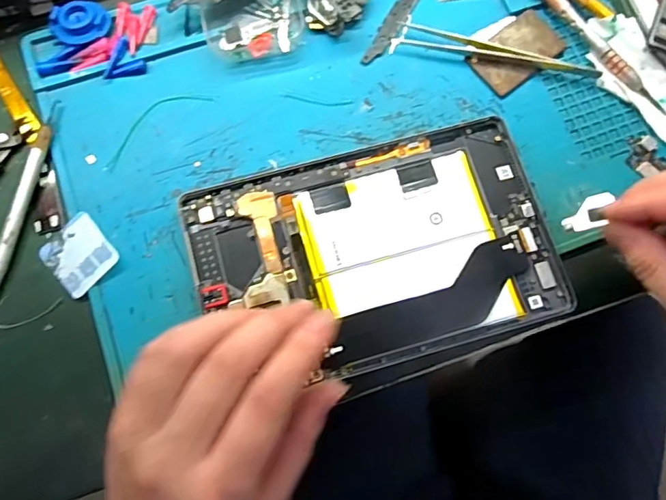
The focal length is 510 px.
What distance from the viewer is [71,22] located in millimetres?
321

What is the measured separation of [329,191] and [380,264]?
5.3 centimetres

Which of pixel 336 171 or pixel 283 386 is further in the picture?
pixel 336 171

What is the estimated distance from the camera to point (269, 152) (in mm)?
316

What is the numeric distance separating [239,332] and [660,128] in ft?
0.948

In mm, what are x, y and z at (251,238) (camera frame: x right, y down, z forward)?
(-48, -7, 300)

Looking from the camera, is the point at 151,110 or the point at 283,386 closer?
the point at 283,386

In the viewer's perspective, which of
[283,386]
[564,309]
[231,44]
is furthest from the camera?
[231,44]

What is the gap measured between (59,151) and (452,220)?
241mm

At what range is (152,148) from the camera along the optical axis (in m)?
0.314

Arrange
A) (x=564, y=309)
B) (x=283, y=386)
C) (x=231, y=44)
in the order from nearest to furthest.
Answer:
(x=283, y=386) → (x=564, y=309) → (x=231, y=44)

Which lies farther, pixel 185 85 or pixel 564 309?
pixel 185 85

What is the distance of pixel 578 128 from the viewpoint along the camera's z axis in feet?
1.068

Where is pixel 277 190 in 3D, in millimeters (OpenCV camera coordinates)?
(-33, -36, 305)

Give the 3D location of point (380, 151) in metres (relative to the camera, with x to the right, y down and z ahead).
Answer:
(0.029, -0.061, 0.313)

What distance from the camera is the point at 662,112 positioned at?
322 mm

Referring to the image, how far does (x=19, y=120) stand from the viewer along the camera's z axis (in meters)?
0.315

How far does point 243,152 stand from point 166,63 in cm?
7.9

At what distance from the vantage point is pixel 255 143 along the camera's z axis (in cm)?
31.8

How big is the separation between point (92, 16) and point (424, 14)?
0.213 meters

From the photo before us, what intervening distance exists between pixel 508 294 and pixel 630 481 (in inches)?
13.23

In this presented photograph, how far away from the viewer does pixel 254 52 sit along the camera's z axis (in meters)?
0.322

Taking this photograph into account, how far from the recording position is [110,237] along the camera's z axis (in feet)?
0.977
